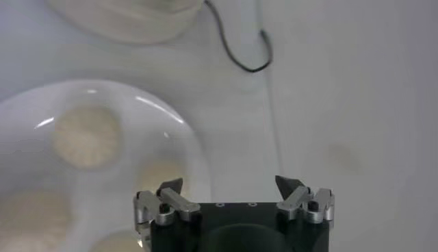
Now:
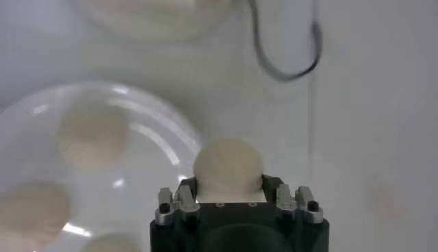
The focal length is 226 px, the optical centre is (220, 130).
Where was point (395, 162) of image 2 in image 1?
[336, 136]
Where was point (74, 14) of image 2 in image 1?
[52, 17]
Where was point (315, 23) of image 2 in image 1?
[262, 30]
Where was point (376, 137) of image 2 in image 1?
[320, 118]
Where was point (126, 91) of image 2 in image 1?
[116, 87]
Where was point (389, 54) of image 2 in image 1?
[317, 53]
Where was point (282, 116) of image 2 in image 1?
[250, 105]
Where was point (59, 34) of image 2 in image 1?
[38, 36]
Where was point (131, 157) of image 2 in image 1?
[126, 151]
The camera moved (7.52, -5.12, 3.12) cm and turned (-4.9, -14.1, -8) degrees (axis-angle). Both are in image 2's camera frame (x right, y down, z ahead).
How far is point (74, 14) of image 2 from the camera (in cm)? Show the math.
In image 1: (52, 17)
Lens distortion: small
With the camera's turn undone = (52, 17) rotated by (4.9, 14.1, 8) degrees = (137, -9)
Disparity in x = 137 − 74 = 63 px
Pixels from centre = 137 − 220 = -83 px
Depth = (focal length × move right − pixels from centre × move ahead) ÷ disparity = (226 × 7.52 − (-83) × 3.12) ÷ 63 = (1699.52 − (-258.96)) ÷ 63 = 1958.48 ÷ 63 = 31.1 cm
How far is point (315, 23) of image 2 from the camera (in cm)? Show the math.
In image 1: (262, 30)
Lens distortion: small
With the camera's turn undone = (262, 30) rotated by (4.9, 14.1, 8) degrees = (344, 7)
Disparity in x = 344 − 315 = 29 px
Pixels from centre = 344 − 220 = 124 px
Depth = (focal length × move right − pixels from centre × move ahead) ÷ disparity = (226 × 7.52 − 124 × 3.12) ÷ 29 = (1699.52 − 386.88) ÷ 29 = 1312.64 ÷ 29 = 45.3 cm
